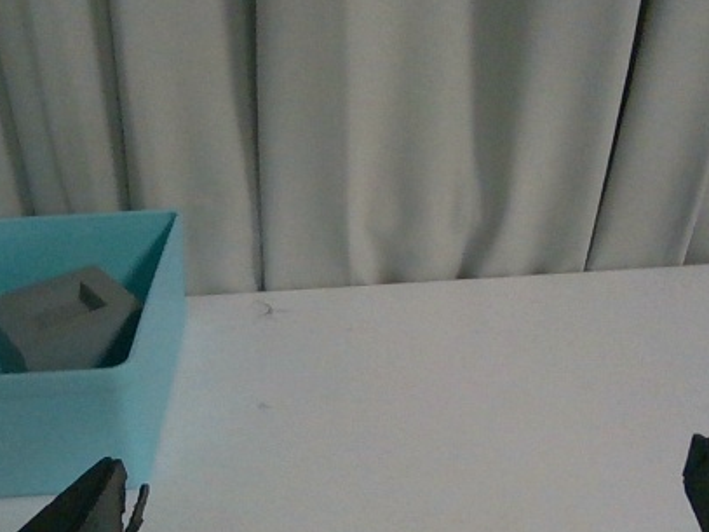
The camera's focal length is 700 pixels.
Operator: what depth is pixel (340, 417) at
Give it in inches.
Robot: 19.8 in.
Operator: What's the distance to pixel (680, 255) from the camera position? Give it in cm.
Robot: 69.9 cm.
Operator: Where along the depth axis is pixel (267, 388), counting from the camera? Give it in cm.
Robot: 53.4 cm.
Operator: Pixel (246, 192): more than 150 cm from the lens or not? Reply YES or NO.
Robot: NO.
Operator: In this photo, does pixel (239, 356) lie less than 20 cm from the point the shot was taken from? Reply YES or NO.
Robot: NO.
